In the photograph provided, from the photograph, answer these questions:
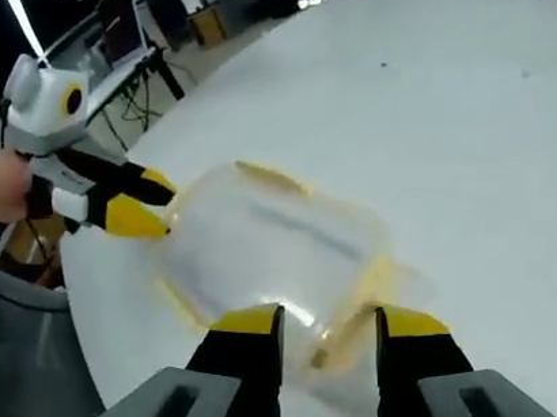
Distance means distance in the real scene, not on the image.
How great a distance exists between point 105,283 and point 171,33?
5715mm

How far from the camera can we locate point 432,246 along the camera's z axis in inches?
7.45

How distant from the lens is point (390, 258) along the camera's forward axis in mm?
201

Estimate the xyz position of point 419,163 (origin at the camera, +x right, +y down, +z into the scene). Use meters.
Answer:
(0.128, -0.040, 0.239)

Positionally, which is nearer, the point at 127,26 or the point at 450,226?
the point at 450,226

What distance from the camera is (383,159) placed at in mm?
262

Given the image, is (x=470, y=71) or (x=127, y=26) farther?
(x=127, y=26)

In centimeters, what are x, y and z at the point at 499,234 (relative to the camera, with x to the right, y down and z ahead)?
(16.0, 2.3, 16.6)

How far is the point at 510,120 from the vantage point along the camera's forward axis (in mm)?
214

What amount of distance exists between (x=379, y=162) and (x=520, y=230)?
14.7cm

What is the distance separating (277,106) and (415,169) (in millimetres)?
250

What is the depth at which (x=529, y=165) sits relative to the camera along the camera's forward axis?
0.586ft

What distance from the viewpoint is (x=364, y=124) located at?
12.01 inches

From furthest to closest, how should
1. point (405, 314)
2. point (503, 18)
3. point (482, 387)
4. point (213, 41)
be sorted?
point (213, 41)
point (503, 18)
point (405, 314)
point (482, 387)

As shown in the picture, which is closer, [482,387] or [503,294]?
[482,387]

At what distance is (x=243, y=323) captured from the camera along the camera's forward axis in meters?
0.09

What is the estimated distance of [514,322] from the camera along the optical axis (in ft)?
0.42

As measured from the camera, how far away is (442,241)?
0.19 metres

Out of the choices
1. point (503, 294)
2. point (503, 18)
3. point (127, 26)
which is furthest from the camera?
point (127, 26)

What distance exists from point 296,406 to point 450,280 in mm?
138

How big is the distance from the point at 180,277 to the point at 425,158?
273mm

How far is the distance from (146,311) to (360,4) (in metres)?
0.87

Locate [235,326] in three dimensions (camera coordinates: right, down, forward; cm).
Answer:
(-1.5, 3.9, 9.0)
